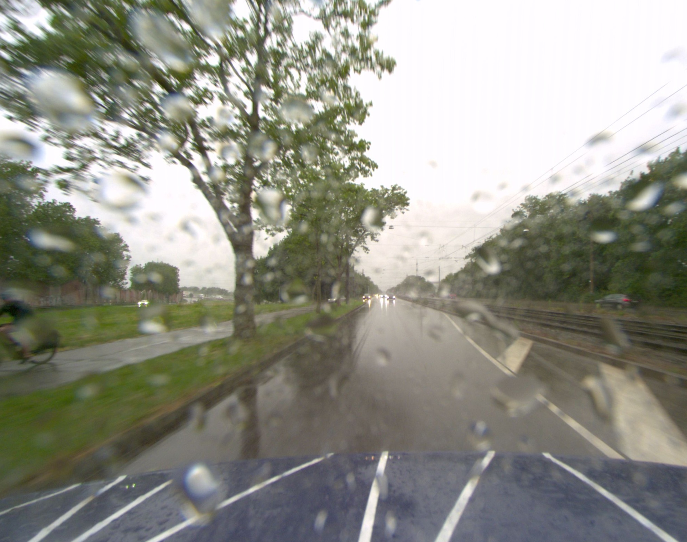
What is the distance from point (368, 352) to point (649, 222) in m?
36.5

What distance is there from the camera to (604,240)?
38365mm

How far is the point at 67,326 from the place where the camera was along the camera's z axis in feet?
68.3

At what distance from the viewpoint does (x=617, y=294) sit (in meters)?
31.0

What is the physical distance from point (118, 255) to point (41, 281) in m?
25.4

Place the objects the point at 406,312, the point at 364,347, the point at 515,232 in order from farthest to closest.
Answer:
the point at 515,232 → the point at 406,312 → the point at 364,347

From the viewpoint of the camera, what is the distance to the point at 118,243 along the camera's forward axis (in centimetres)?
8400

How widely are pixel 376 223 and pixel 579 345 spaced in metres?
25.2

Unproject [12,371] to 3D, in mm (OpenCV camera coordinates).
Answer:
(-7705, 2426, 8452)

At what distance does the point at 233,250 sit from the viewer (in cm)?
922

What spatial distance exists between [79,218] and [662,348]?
221ft

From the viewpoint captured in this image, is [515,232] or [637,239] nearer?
[637,239]

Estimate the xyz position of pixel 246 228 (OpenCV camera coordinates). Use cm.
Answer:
(-256, -115, 927)

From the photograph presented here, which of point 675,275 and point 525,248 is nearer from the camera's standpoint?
point 675,275

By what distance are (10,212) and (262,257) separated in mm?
44624

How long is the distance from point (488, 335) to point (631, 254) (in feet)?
109

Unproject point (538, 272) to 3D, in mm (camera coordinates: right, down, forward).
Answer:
(31831, 227, 47099)

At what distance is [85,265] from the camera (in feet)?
206

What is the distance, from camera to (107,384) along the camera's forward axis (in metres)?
6.70

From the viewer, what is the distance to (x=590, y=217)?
39803 millimetres

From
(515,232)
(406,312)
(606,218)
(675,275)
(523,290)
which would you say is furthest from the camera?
(523,290)

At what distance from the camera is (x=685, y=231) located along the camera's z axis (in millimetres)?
22441

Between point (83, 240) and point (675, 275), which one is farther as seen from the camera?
point (83, 240)
